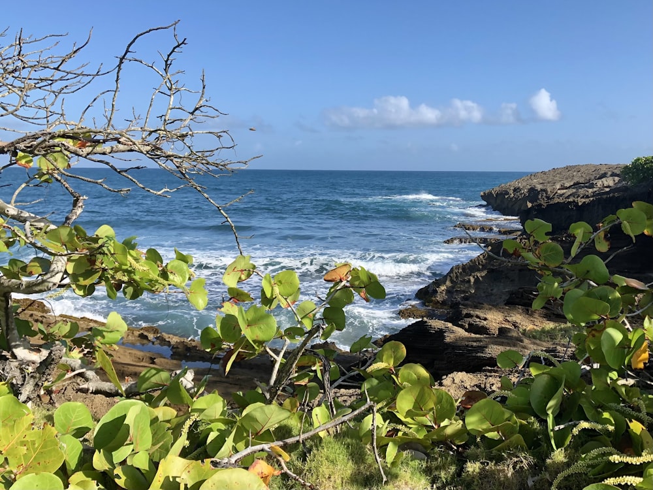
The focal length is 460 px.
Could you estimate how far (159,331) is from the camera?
11047 mm

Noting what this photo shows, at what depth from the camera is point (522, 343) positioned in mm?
6125

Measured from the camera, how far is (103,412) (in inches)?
162

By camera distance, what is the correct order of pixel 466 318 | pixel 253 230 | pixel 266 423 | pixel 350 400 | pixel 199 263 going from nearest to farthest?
pixel 266 423 < pixel 350 400 < pixel 466 318 < pixel 199 263 < pixel 253 230

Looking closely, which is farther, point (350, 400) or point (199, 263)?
point (199, 263)

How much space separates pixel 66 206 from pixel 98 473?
3653 cm

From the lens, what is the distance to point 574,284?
7.52 feet

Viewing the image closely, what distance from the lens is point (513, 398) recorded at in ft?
6.85

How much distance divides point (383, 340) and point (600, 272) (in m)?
6.88

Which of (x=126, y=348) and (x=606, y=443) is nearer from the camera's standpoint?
(x=606, y=443)

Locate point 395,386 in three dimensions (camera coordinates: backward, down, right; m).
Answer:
(-2.35, 0.72, 0.35)

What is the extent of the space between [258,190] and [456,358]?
208 ft

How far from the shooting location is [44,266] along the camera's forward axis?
2.32m

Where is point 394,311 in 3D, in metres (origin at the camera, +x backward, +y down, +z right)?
(-12.64, 1.81, 1.86)

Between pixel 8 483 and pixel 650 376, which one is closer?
pixel 8 483

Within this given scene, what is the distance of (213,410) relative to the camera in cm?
184

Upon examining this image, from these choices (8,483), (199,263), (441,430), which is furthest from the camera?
(199,263)

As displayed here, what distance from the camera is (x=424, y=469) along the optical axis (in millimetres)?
2018

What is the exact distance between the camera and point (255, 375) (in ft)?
27.3

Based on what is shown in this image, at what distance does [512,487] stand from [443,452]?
0.34 m

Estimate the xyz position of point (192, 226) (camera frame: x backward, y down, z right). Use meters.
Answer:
(-29.77, -1.20, -8.63)

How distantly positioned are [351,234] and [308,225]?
4550mm

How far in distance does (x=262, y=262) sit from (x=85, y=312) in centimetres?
772
